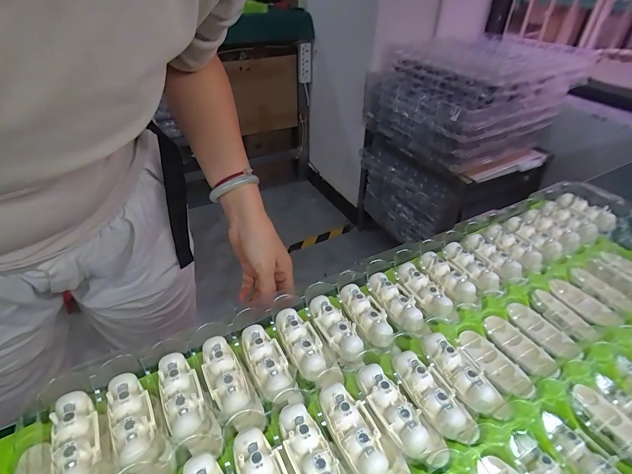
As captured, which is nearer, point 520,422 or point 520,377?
point 520,422

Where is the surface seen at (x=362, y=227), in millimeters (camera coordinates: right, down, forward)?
(213, -43, 1656)

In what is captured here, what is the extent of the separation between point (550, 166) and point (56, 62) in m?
1.223

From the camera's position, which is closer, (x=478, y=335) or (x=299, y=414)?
(x=299, y=414)

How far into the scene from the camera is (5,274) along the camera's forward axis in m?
0.336

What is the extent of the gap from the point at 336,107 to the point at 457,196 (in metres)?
0.737

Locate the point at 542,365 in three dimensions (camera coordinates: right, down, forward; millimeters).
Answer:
(173, 98, 274)

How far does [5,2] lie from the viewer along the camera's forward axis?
0.158 metres

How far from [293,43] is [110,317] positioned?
1.404 meters

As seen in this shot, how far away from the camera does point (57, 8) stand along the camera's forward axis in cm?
17.2

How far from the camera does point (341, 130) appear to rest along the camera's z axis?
1574 mm

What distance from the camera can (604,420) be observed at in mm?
245

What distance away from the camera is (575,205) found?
40.2 cm

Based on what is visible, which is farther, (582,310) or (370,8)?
(370,8)

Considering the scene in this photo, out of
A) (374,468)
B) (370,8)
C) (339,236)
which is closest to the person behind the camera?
(374,468)

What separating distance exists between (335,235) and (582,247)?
4.418ft

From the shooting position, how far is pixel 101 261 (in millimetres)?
412

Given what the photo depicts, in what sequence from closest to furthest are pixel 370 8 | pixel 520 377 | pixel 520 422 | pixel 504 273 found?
pixel 520 422, pixel 520 377, pixel 504 273, pixel 370 8

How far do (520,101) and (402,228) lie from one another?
0.521 metres

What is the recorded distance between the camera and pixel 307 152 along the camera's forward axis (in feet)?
6.247

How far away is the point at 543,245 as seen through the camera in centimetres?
36.0

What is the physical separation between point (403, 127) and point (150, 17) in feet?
3.345

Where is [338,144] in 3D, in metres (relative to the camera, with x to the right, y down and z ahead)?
(0.102, -0.423, 1.630)
